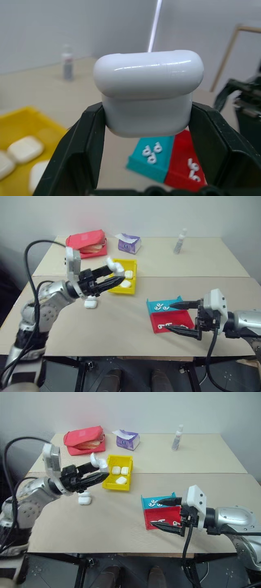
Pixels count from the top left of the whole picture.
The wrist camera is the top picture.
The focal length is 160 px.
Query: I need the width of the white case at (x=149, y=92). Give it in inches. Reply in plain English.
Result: Edge to edge, the white case at (x=149, y=92) spans 1.8 in.
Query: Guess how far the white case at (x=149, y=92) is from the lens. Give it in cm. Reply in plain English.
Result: The z-distance from the camera to the white case at (x=149, y=92) is 7.5 cm.
